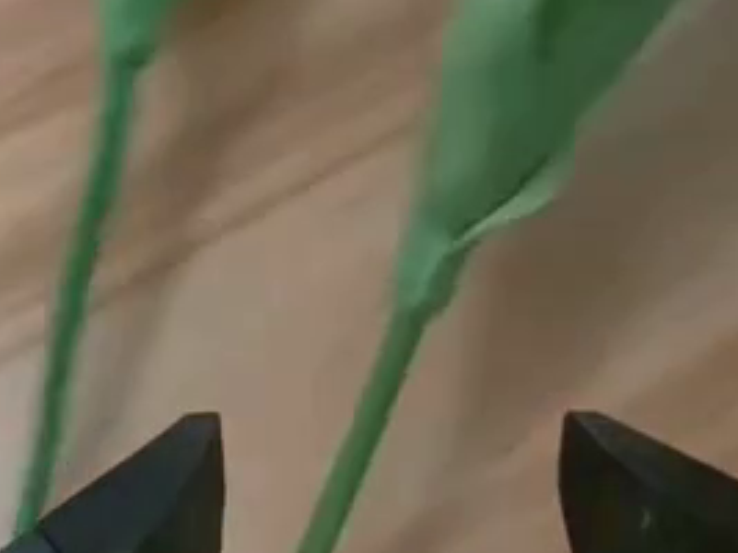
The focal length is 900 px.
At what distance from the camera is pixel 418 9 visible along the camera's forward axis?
120 mm

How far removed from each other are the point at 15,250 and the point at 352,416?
0.179 ft

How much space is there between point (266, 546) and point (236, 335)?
0.033 metres

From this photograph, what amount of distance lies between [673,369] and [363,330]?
0.044 meters

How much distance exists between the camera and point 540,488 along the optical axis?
0.132 m

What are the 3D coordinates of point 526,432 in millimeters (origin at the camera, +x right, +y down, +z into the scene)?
(23, 23, 131)

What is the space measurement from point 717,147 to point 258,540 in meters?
0.086

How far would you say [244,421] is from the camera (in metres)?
0.131

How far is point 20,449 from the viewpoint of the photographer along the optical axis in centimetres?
13.3

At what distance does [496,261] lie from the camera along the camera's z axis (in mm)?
126

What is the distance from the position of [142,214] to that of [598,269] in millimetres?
64

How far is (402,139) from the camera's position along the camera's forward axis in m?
0.123

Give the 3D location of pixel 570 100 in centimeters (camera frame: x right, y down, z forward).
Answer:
(2.6, -2.3, 12.0)

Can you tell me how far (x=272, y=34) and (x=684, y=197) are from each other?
6.0cm

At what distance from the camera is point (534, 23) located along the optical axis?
0.116 meters

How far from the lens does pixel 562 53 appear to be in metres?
0.118

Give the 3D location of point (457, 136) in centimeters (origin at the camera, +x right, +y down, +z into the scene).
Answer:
(1.2, -1.9, 12.1)

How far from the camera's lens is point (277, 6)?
4.74 inches
